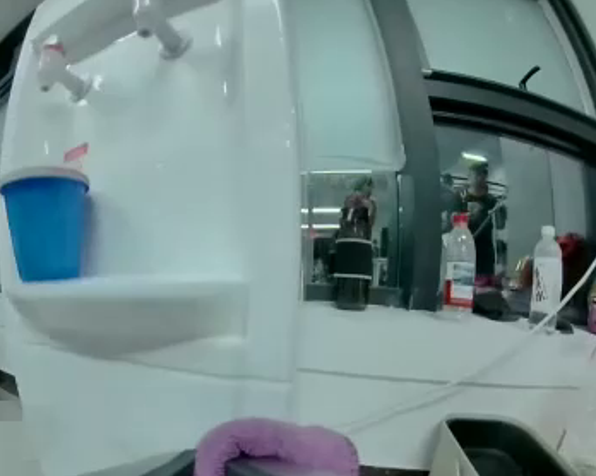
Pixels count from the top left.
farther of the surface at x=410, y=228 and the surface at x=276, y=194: the surface at x=410, y=228
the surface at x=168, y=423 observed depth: 0.12 metres
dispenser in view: yes
